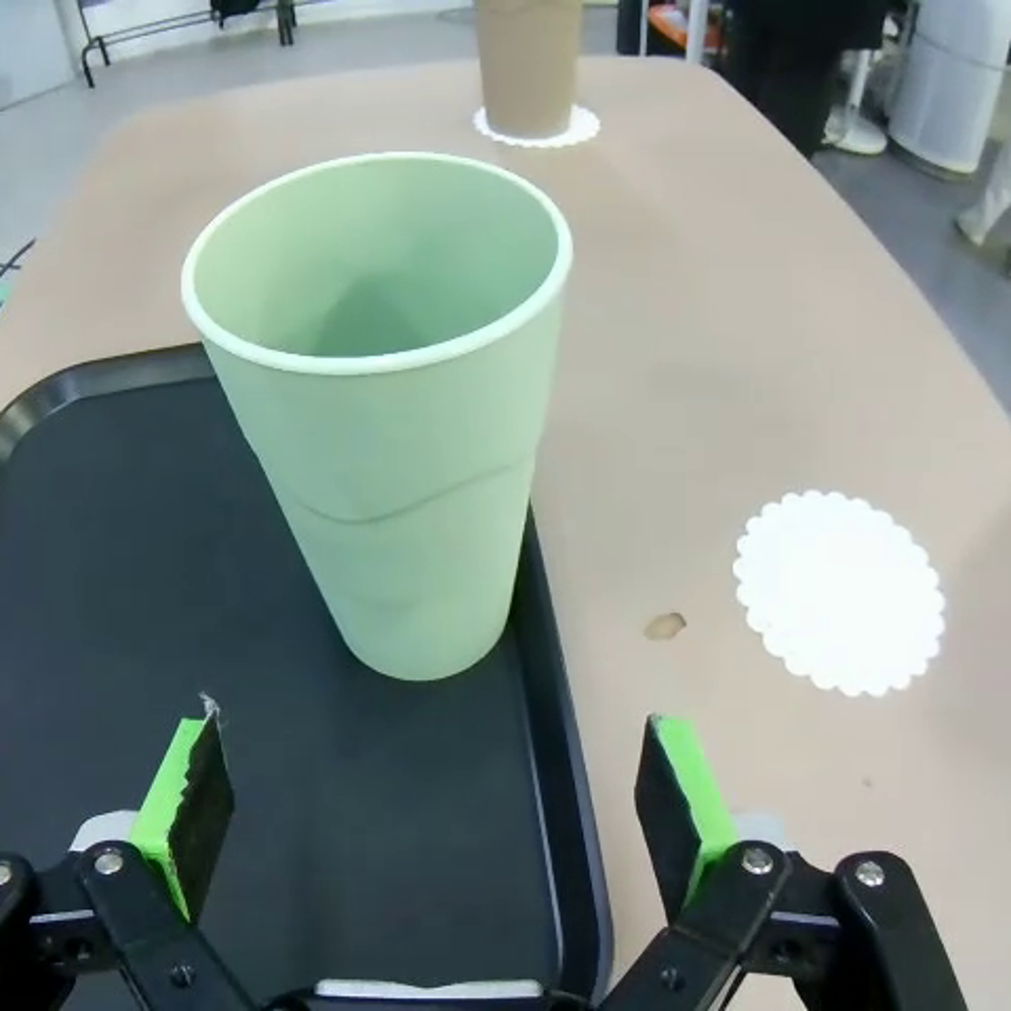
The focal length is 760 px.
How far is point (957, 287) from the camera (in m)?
1.758
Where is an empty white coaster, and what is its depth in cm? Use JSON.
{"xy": [839, 592], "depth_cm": 27.9}
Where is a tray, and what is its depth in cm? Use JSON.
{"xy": [41, 698], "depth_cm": 27.2}
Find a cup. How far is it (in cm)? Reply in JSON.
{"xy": [386, 403], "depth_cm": 14.1}
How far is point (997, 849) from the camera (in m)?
0.208
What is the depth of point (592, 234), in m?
0.433
